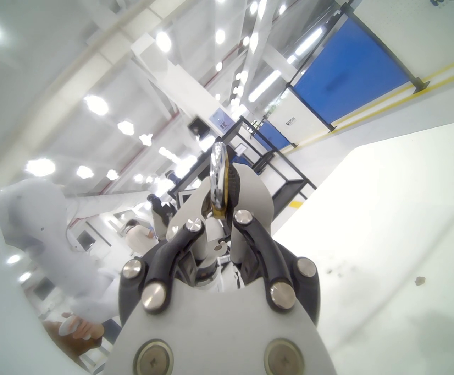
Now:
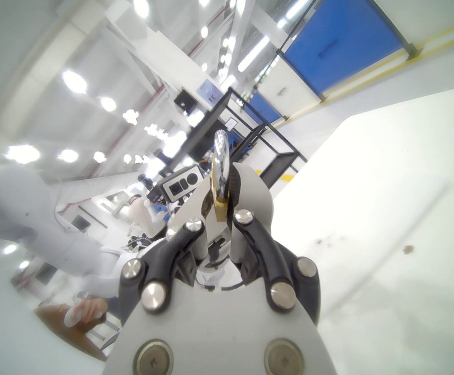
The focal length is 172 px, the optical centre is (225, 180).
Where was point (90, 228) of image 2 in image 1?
[94, 245]
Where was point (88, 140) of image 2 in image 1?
[103, 158]
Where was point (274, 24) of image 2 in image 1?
[284, 60]
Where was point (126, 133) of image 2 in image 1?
[140, 154]
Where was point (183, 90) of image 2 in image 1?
[196, 117]
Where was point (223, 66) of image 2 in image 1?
[235, 97]
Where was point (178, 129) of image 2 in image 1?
[189, 152]
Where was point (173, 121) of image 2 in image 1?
[185, 145]
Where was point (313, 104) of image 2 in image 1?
[321, 134]
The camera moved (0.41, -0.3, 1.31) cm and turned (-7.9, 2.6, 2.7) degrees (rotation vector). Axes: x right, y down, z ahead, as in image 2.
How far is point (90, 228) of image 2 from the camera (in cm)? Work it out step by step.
Same point in image 1: (94, 245)
Lens distortion: too large to triangulate
Estimated depth ≈ 462.1 cm
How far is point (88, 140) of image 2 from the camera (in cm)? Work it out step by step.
Same point in image 1: (103, 158)
Lens distortion: too large to triangulate
Estimated depth ≈ 397.1 cm
